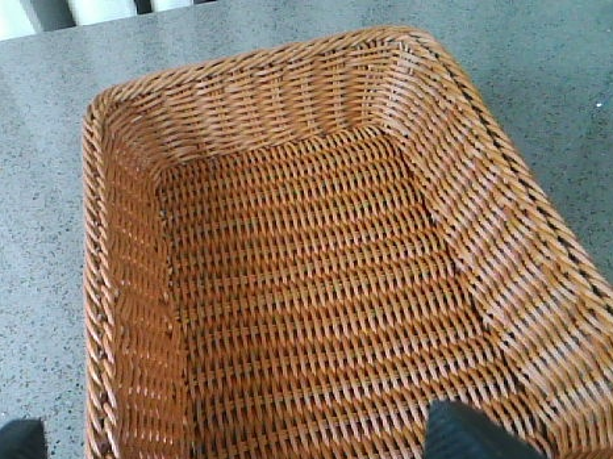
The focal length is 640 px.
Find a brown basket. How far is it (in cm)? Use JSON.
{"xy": [328, 250], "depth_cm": 39.3}
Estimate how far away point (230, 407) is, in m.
0.333
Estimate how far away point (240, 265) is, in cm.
39.4
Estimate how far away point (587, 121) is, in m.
0.458
